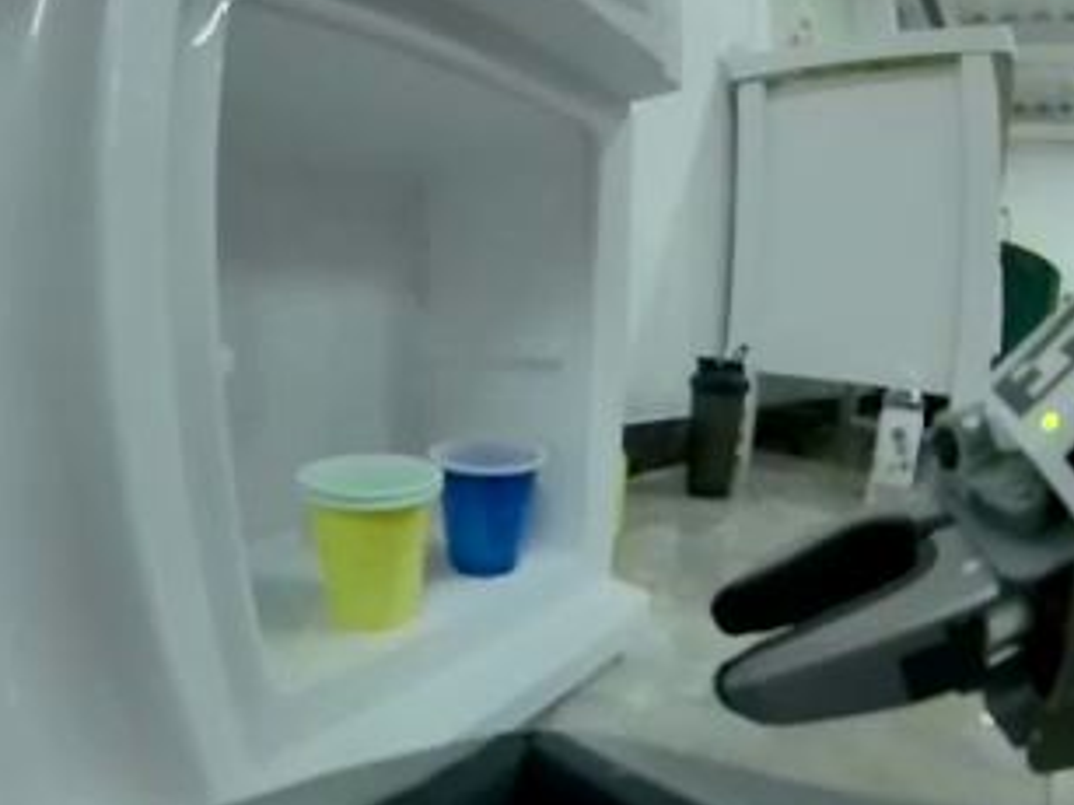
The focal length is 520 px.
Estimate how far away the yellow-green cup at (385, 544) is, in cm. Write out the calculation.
True size ~ 5.8 cm
Endpoints: (316, 544), (428, 544)
Size in pixels = 428 - 316 = 112 px
Distance = focal length * true size / size in pixels = 520 * 5.8 / 112 = 26.9 cm
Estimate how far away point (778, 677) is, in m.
0.158
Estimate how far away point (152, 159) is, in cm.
12.6
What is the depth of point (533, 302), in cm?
35.3
